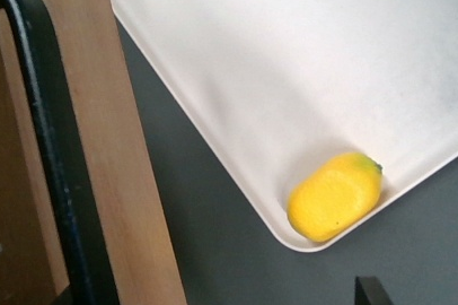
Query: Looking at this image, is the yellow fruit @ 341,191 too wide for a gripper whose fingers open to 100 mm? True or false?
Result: False
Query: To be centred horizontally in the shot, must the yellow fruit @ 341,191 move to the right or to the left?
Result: Left
